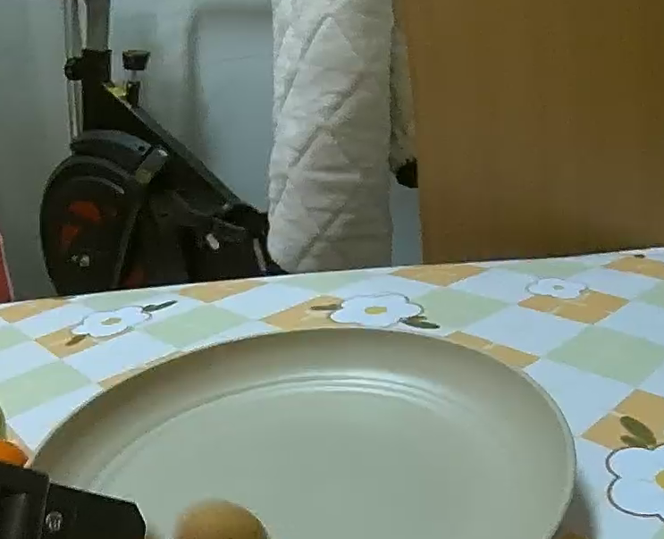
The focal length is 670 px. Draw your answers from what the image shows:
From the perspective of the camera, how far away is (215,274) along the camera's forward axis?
4.126 feet

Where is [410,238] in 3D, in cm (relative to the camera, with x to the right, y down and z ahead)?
(12.1, -5.0, 103.6)

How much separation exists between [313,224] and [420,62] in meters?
0.29

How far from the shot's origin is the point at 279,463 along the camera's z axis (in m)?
0.25

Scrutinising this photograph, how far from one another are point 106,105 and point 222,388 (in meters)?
1.10

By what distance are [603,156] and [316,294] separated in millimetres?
285

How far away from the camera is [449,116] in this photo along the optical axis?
1.978 ft

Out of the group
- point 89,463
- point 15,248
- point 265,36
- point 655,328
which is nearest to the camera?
point 89,463

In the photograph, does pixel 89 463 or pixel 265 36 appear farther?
pixel 265 36

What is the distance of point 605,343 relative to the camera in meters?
0.34

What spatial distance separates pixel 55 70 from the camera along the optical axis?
1.57m

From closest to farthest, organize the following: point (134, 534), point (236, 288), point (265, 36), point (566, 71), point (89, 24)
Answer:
point (134, 534) → point (236, 288) → point (566, 71) → point (89, 24) → point (265, 36)

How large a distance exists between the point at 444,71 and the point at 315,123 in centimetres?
24.0

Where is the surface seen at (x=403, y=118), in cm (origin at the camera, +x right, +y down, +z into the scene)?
(8.8, -18.7, 80.6)

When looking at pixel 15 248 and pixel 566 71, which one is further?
pixel 15 248

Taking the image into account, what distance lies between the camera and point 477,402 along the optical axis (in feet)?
0.84

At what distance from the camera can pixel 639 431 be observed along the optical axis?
0.839ft

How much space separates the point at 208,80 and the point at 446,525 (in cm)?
139.3

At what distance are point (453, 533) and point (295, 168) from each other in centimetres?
66.7

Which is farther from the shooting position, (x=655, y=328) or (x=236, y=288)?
(x=236, y=288)

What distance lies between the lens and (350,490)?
0.749 ft

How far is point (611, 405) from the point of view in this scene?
278mm

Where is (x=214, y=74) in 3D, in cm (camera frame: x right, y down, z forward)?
(-25.0, -44.5, 144.8)
